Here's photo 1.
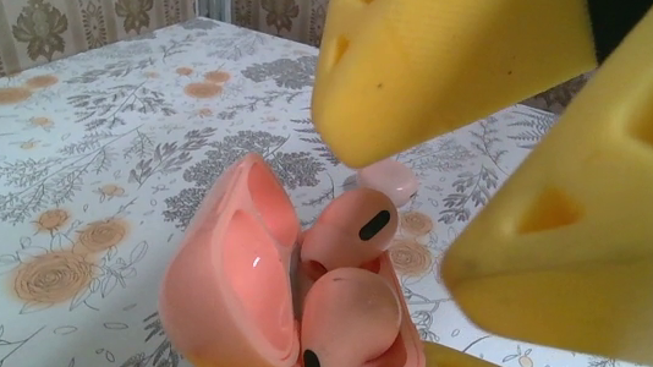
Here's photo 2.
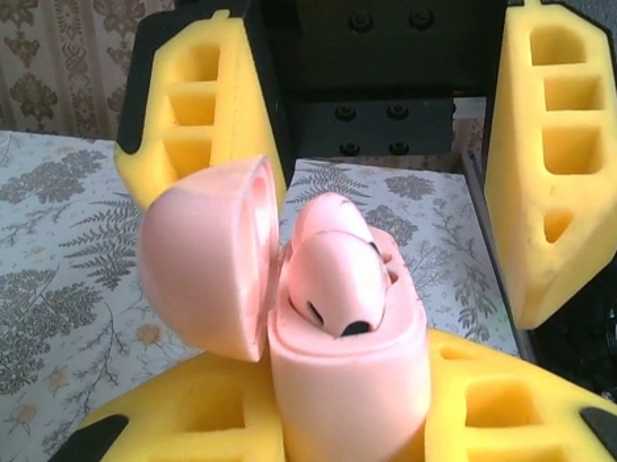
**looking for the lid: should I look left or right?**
left

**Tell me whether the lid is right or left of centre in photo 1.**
left

